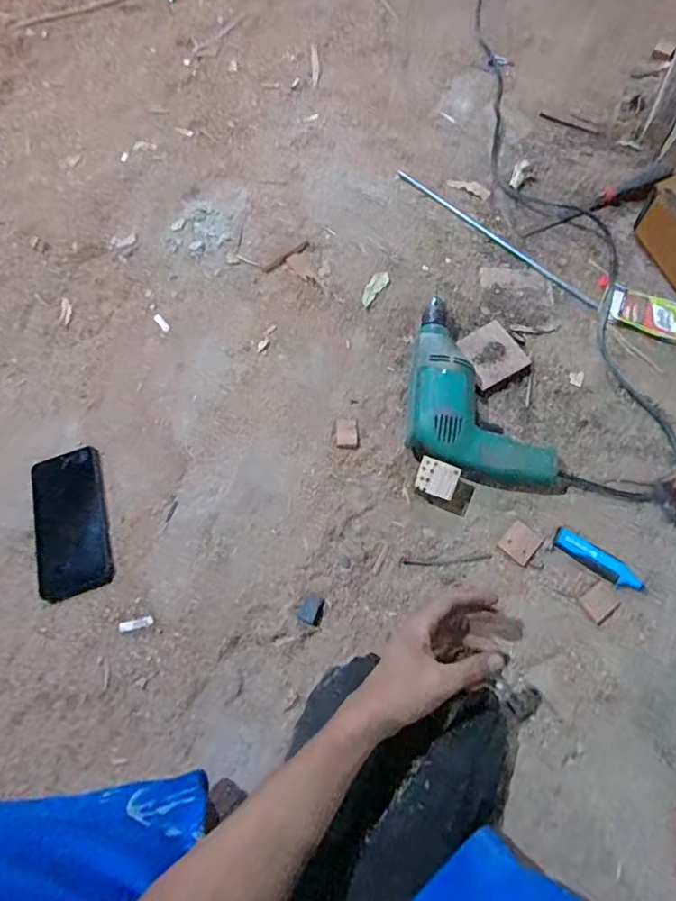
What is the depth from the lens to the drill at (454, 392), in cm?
64.6
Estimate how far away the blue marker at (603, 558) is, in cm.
59.1
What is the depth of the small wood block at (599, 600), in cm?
57.5
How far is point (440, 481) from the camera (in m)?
0.605
